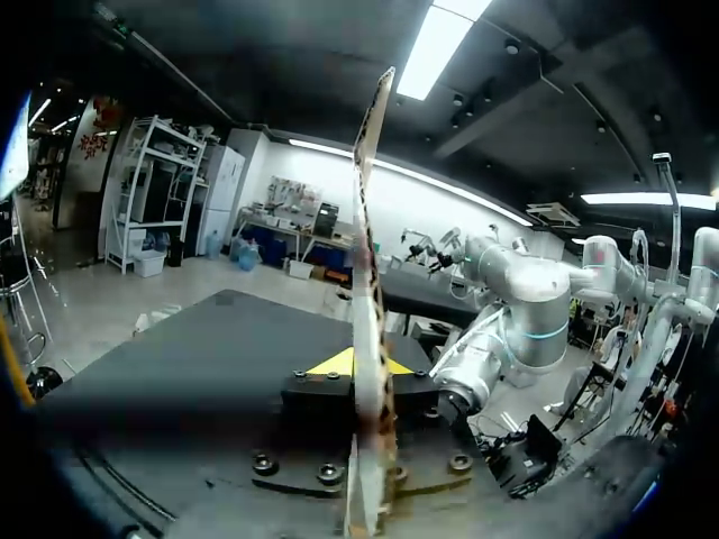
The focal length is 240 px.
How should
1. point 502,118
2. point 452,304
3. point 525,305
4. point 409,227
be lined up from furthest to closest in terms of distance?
point 409,227 → point 502,118 → point 452,304 → point 525,305

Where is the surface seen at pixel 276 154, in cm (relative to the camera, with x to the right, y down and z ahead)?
(-188.4, -243.7, 466.8)

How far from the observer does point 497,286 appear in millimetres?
413

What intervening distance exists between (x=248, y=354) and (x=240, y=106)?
5.143 metres

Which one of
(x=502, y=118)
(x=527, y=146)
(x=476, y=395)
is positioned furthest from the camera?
(x=527, y=146)

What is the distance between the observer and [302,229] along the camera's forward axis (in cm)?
447.0

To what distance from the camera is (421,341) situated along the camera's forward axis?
6.983ft

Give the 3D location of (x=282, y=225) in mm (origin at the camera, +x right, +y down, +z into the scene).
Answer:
(-1519, -739, 4363)

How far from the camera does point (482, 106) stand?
2264 mm

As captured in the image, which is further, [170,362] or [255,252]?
[255,252]

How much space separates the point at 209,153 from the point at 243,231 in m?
1.714

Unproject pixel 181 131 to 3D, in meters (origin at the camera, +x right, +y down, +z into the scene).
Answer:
(-2.396, -1.754, 2.107)

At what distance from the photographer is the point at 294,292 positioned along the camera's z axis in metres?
3.254

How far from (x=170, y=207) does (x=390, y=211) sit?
409.7 cm

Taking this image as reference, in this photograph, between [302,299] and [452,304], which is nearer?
[452,304]

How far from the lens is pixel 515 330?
1.116 ft

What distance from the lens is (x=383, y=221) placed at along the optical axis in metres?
4.883

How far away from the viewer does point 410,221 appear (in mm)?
4916

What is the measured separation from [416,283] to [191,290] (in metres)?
2.361

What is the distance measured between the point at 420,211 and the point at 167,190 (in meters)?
4.645

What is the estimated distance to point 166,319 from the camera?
15.69 inches

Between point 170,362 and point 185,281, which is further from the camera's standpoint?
point 185,281

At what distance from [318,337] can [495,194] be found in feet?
17.851
